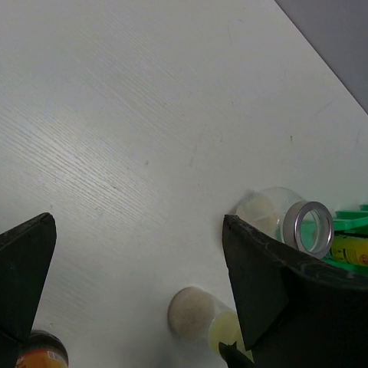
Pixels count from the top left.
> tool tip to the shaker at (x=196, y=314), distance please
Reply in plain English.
I'd put it at 242 mm.
